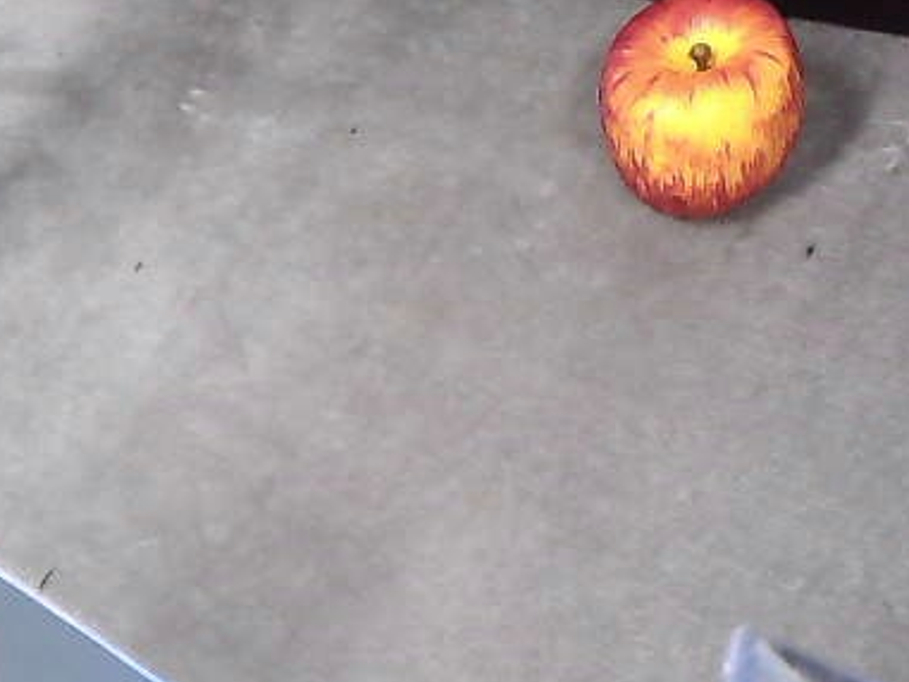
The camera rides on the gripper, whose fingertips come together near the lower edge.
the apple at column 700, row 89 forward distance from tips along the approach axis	10.3 in.
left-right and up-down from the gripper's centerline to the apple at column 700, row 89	Right 4.4 in, up 2.1 in.
